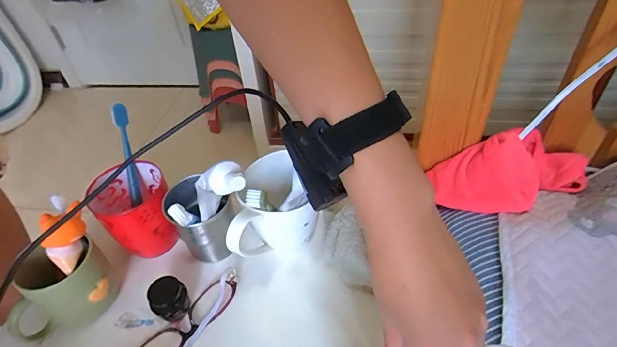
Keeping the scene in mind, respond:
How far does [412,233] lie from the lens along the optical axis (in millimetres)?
234

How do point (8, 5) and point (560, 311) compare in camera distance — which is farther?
point (8, 5)

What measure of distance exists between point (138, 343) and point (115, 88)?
1630 mm

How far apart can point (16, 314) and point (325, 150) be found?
1.110ft

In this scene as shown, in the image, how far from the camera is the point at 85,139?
1.702 metres

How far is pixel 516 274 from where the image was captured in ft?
1.327

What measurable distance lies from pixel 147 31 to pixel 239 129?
0.575 meters

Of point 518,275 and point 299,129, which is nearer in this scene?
point 299,129

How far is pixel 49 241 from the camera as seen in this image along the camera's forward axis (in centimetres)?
34.0

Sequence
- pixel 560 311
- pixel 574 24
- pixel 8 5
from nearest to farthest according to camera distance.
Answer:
pixel 560 311 → pixel 574 24 → pixel 8 5

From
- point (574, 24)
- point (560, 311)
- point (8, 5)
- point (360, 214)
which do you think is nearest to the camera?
point (360, 214)

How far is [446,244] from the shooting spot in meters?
0.238

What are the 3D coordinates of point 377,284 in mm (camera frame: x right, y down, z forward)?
(46, 74, 249)

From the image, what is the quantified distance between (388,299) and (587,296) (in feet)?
0.942

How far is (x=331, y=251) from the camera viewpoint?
1.339 feet

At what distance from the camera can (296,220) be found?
0.448m

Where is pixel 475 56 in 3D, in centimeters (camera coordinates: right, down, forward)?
(20.0, -13.9, 44.3)

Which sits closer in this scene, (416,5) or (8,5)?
(416,5)

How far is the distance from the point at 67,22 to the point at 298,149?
171.8cm

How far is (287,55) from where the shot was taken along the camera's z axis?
0.223m

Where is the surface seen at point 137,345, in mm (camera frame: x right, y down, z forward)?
(-176, 177, 379)

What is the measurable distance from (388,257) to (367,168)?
0.061 metres

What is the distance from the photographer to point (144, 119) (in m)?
1.761
